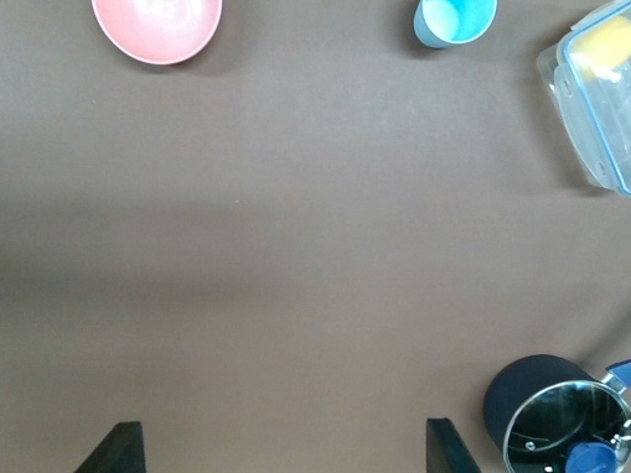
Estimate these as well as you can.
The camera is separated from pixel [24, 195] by 58.6cm.
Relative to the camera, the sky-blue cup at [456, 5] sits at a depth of 55.3cm.
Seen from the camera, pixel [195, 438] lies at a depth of 66.2cm.
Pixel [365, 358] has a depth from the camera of 64.6cm.
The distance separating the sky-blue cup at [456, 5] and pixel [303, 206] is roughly 29.2cm.
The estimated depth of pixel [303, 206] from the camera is 60.1cm.
